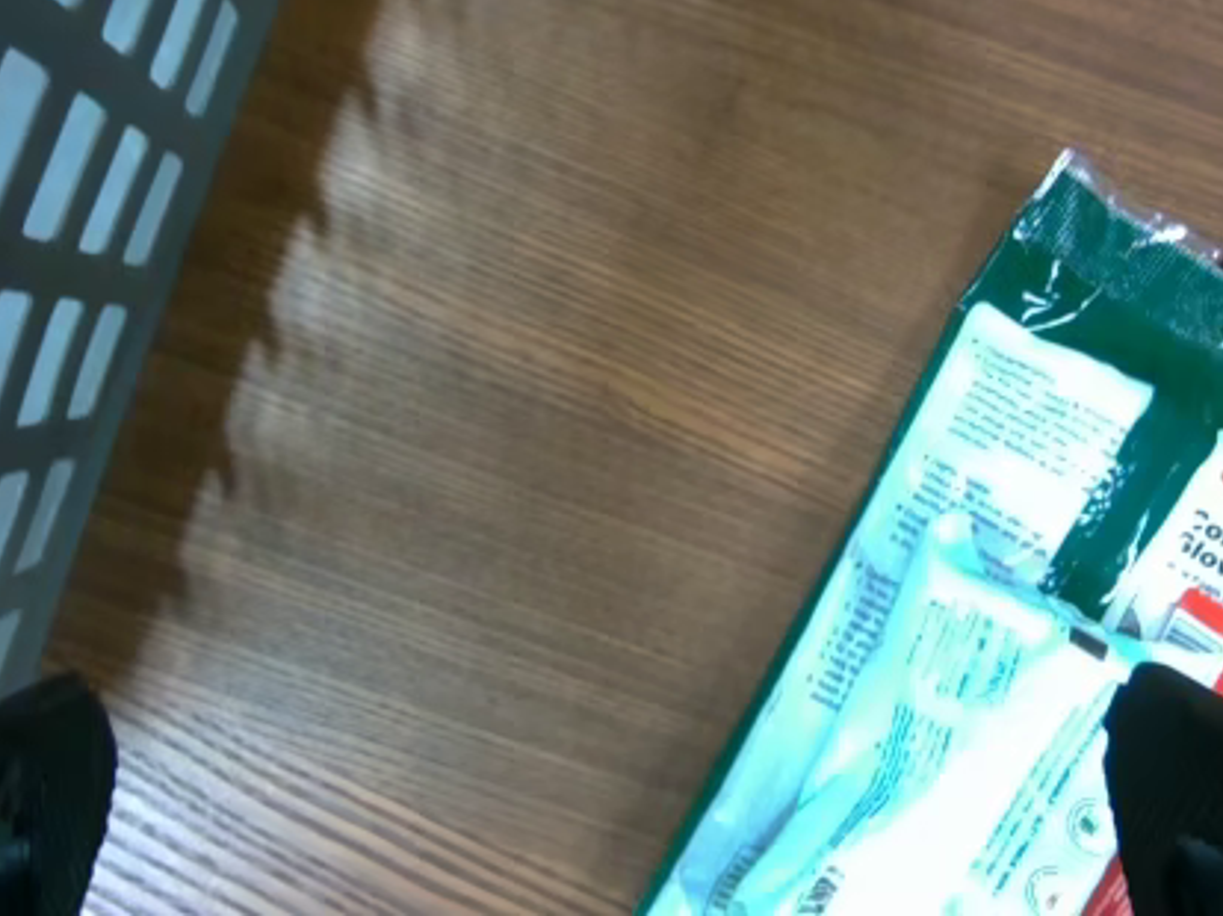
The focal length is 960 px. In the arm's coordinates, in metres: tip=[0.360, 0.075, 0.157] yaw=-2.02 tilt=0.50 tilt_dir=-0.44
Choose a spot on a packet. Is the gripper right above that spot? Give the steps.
Packet: pixel (1171, 459)
Where the gripper would land: (610, 533)
Error right in the picture ≈ 0.149 m
Error up in the picture ≈ 0.023 m
Picture right, in the arm's axes = (cos(yaw), sin(yaw)) = (cos(-2.02), sin(-2.02)) = (-0.434, -0.901)
Picture up, in the arm's axes = (-sin(yaw), cos(yaw)) = (0.901, -0.434)
Move = error right × picture right + error up × picture up = 0.149 × (-0.434, -0.901) + 0.023 × (0.901, -0.434) = (-0.044, -0.144) m
Target = tip + move = (0.360, 0.075) + (-0.044, -0.144) = (0.316, -0.069) m
Length of the move = √((-0.044)² + (-0.144)²) = 0.151 m
Lined up (within 0.02 m)? 0.151 ≥ 0.02, so no
